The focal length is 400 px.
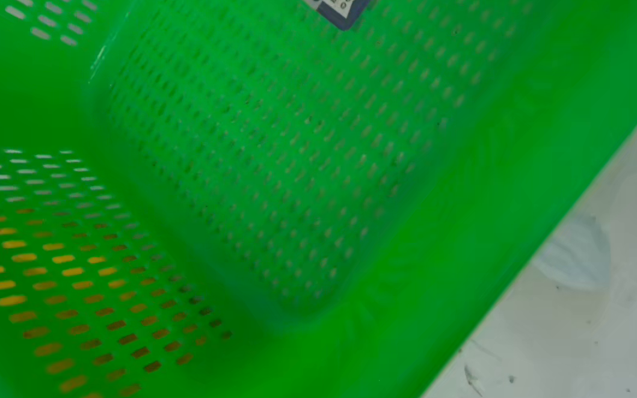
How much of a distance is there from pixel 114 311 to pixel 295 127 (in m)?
0.106

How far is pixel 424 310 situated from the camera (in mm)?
90

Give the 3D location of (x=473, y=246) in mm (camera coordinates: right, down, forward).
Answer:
(35, 10, 86)

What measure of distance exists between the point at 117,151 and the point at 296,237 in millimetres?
117

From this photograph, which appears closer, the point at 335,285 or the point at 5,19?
the point at 335,285

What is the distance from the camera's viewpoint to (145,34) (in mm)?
243

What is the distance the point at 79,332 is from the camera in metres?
0.153

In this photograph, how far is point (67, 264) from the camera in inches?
6.83

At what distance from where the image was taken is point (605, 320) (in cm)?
14.9

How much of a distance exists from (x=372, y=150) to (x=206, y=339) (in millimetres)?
106

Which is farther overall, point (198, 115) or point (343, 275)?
point (198, 115)

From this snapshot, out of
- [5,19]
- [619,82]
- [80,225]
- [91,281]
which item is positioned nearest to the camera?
[619,82]

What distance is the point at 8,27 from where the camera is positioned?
221mm

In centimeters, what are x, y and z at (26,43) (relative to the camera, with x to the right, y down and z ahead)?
(-14.7, -7.4, 22.8)

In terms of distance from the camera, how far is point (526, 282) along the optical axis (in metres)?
0.162

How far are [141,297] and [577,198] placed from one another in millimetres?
166

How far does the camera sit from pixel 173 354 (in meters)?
0.164

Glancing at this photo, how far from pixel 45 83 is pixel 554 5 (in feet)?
0.849

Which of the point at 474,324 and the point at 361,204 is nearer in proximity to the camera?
the point at 474,324

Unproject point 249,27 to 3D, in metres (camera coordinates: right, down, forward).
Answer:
(-0.034, -0.083, 0.217)

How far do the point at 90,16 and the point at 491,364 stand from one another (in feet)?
0.875

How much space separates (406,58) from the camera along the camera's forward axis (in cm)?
18.5

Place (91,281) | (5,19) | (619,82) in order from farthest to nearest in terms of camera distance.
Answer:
(5,19)
(91,281)
(619,82)
